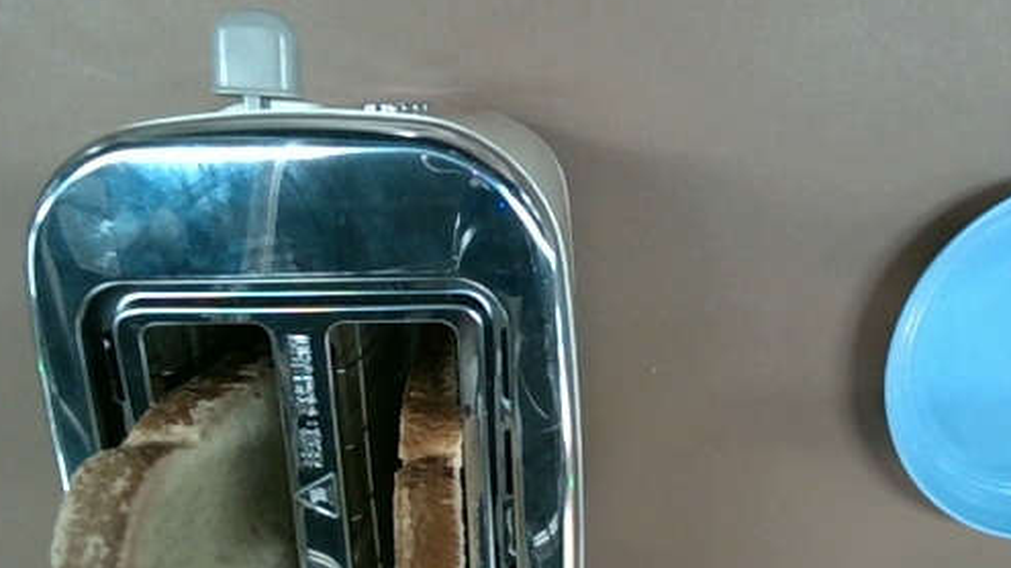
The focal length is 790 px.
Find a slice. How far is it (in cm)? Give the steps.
Location: (425, 495)
Edges: (394, 541), (463, 537)
Size in pixels = sqrt((463 - 394)**2 + (541 - 537)**2) = 69 px
Real size ~ 1.8 cm
Depth = focal length * real size / size in pixels = 790 * 1.8 / 69 = 20.6 cm
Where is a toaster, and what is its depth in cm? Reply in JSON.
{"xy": [280, 225], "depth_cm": 21.1}
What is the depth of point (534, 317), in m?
0.222
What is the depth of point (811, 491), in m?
0.443
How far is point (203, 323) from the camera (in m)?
0.237
